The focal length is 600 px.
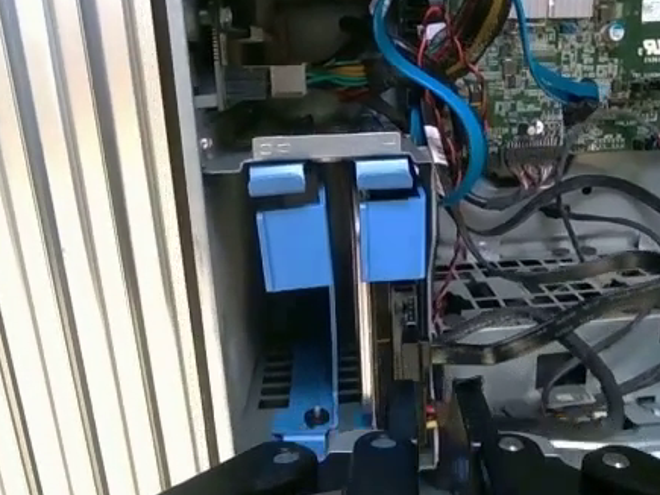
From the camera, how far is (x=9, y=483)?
0.38 m

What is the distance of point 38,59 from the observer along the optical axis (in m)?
0.31

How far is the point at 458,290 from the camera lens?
11.81 inches

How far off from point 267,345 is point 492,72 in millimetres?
181

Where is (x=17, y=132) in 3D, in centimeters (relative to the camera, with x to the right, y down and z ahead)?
(-16.1, -6.0, 32.2)

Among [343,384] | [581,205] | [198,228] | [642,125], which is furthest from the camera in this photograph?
[581,205]

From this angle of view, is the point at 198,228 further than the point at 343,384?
No

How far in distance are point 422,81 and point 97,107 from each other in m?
0.19

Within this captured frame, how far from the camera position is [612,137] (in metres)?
0.32

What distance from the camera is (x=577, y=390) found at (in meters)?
0.27

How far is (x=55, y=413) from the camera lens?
0.37 m

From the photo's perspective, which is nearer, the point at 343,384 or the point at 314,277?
the point at 314,277

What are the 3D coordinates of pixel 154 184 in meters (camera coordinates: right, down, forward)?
(-0.095, -0.034, 0.333)

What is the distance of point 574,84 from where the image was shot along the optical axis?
0.704 ft

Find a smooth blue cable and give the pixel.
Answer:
[414,72]

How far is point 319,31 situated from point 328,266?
0.16 m

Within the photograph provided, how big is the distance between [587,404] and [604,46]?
0.18 m

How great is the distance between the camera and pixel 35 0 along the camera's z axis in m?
0.30

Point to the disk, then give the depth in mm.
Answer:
[392,346], 204 mm
